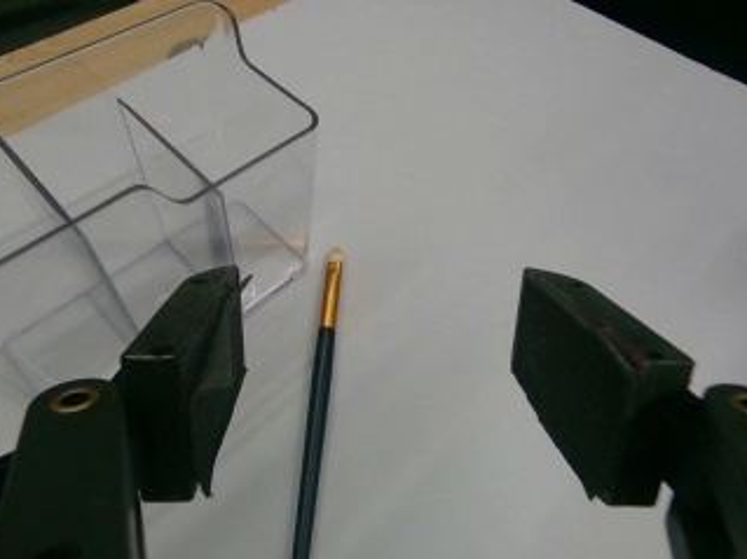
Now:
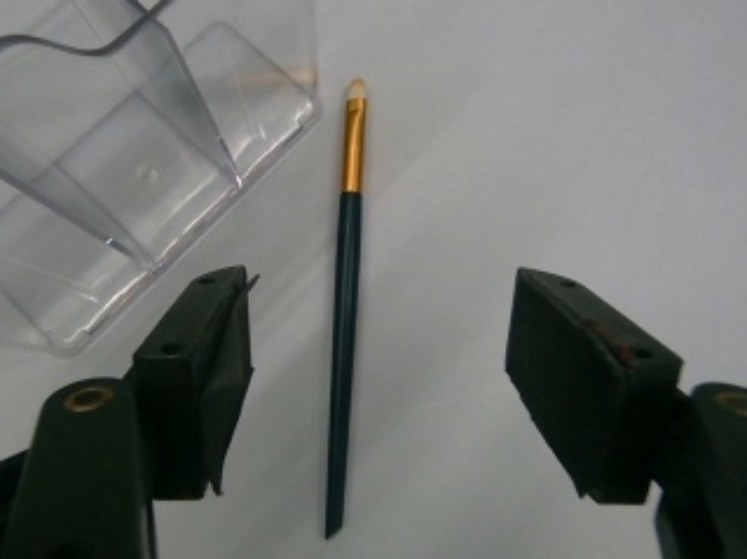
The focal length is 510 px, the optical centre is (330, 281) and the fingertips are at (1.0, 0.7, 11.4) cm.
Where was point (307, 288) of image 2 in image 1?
[286, 401]
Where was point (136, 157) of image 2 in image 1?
[159, 289]
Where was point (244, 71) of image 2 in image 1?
[249, 236]
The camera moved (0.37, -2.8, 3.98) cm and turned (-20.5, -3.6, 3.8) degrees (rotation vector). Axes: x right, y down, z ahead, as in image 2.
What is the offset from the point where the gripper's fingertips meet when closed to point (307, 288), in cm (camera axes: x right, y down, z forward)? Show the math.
In image 1: (286, 401)
Lens distortion: small
Corrected for the turn = (286, 401) rotated by (20.5, 3.6, -3.8) degrees = (321, 218)
Disparity in y = 218 - 288 = -70 px
Pixels from centre = 218 - 281 = -63 px
Depth = (focal length * move down - pixels from centre * move ahead) / disparity = (510 * (-2.8) - (-63) * 3.98) / (-70) = (-1428 - (-250.74)) / (-70) = -1177.26 / (-70) = 16.8 cm
Right of the camera = (x - centre x) * depth / focal length = (307 - 330) * 16.8 / 510 = -0.8 cm
Down from the camera = (y - centre y) * depth / focal length = (288 - 281) * 16.8 / 510 = 0.2 cm
From the fingertips = (right, down, depth) - fingertips = (-0.8, 0.2, 16.8) - (1.0, 0.7, 11.4) = (-1.8, -0.5, 5.4) cm
Is that point where the fingertips would close? no
